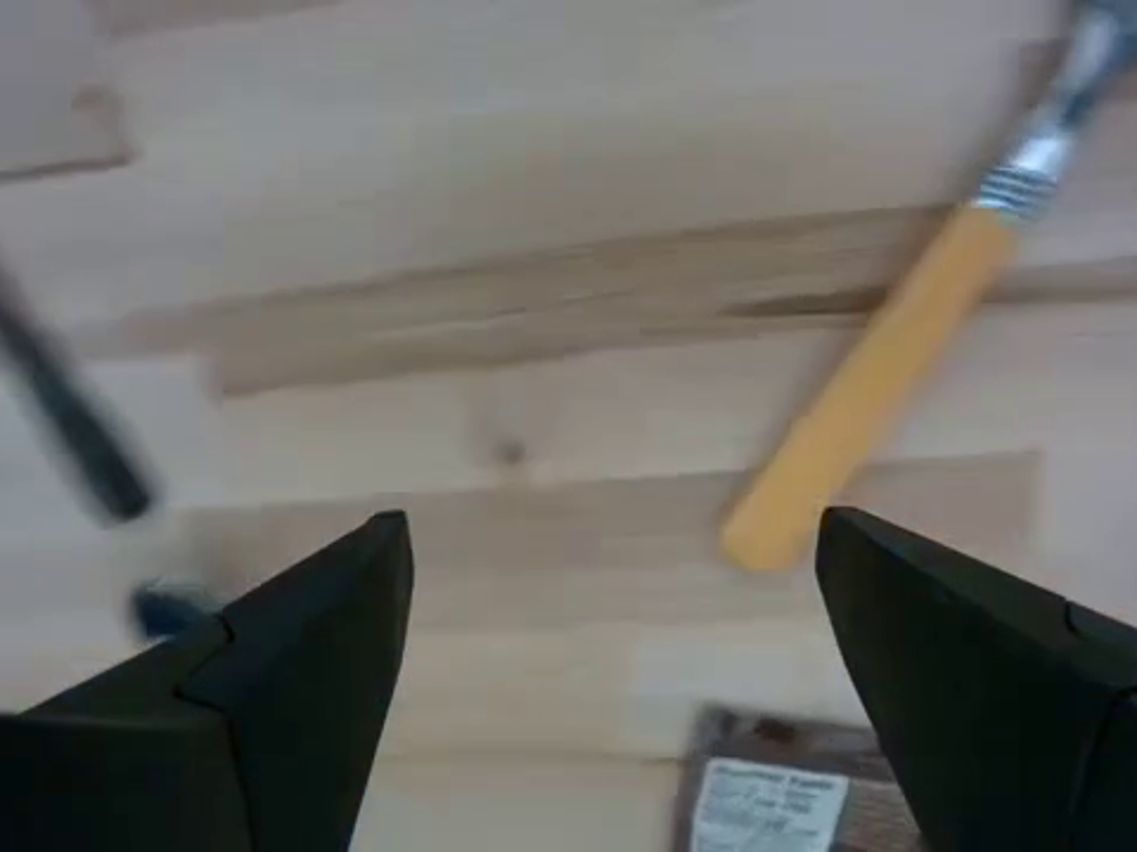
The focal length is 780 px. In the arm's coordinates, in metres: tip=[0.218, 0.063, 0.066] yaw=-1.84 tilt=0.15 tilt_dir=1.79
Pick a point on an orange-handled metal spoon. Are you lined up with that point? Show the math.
Orange-handled metal spoon: pixel (920, 356)
Where the gripper would land: (646, 364)
Offset right in the image: about 0.058 m
Offset up in the image: about 0.007 m
Image right, in the arm's axes = (cos(yaw), sin(yaw)) = (cos(-1.84), sin(-1.84)) = (-0.266, -0.964)
Image up, in the arm's axes = (-sin(yaw), cos(yaw)) = (0.964, -0.266)
Move = offset right * image right + offset up * image up = 0.058 * (-0.266, -0.964) + 0.007 * (0.964, -0.266) = (-0.009, -0.058) m
Target = tip + move = (0.218, 0.063) + (-0.009, -0.058) = (0.209, 0.005) m
Distance to move = sqrt((-0.009)^2 + (-0.058)^2) = 0.059 m
Lined up (within 0.02 m)? 0.059 >= 0.02, so no
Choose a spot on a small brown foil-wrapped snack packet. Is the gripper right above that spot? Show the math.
Small brown foil-wrapped snack packet: pixel (775, 812)
Where the gripper would land: (646, 364)
Offset right in the image: about 0.045 m
Offset up in the image: about -0.136 m
Image right, in the arm's axes = (cos(yaw), sin(yaw)) = (cos(-1.84), sin(-1.84)) = (-0.266, -0.964)
Image up, in the arm's axes = (-sin(yaw), cos(yaw)) = (0.964, -0.266)
Move = offset right * image right + offset up * image up = 0.045 * (-0.266, -0.964) + (-0.136) * (0.964, -0.266) = (-0.143, -0.007) m
Target = tip + move = (0.218, 0.063) + (-0.143, -0.007) = (0.075, 0.056) m
Distance to move = sqrt((-0.143)^2 + (-0.007)^2) = 0.143 m
Lined up (within 0.02 m)? 0.143 >= 0.02, so no
